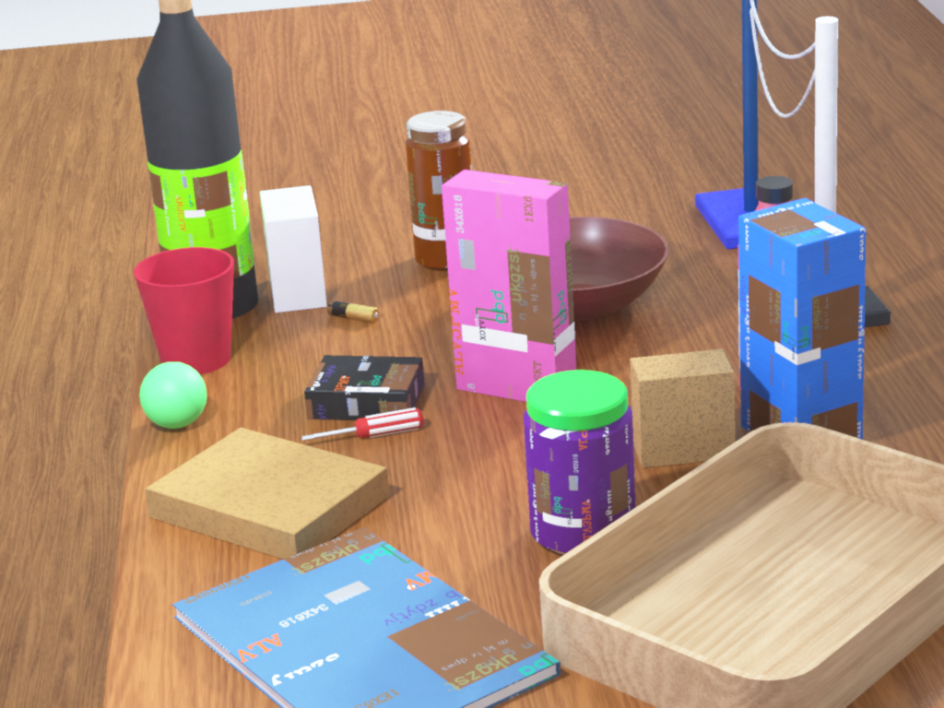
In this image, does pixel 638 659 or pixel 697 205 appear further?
pixel 697 205

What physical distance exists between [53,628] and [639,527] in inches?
75.45

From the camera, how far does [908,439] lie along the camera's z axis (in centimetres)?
173.2

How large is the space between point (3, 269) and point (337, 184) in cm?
243.7

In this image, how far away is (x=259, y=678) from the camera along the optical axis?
146.4 cm

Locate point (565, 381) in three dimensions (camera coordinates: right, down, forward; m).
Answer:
(0.070, 0.020, 1.594)

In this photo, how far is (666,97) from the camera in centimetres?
254.7

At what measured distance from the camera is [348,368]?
1856mm

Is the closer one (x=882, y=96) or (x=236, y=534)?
(x=236, y=534)

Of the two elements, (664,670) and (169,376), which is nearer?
(664,670)

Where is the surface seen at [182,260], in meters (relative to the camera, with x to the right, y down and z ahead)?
(-0.265, -0.086, 1.958)

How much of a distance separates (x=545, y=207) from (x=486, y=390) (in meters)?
0.191

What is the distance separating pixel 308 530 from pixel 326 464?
0.313 ft

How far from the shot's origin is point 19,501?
3664mm

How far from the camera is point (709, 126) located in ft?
8.014

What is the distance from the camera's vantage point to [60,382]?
161.03 inches

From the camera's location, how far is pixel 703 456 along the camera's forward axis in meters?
1.717
